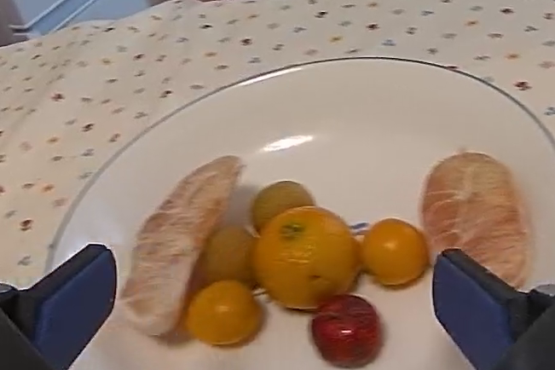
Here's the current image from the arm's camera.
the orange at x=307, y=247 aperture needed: 1.5 inches
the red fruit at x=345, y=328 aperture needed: 0.9 inches
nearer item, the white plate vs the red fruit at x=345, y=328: the red fruit
